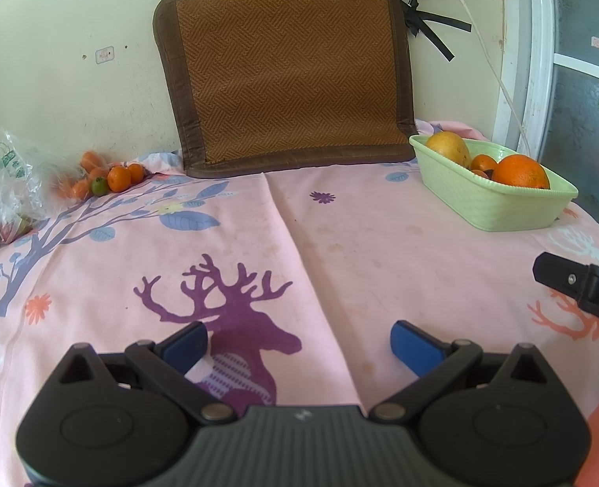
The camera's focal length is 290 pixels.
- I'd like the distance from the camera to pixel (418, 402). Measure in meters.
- 0.059 m
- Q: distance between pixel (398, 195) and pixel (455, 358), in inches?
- 9.8 in
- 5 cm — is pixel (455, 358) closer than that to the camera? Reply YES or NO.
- NO
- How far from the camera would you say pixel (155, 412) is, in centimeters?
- 5.4 cm
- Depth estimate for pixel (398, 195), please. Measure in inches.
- 11.8 in
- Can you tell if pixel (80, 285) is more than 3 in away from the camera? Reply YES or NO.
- YES
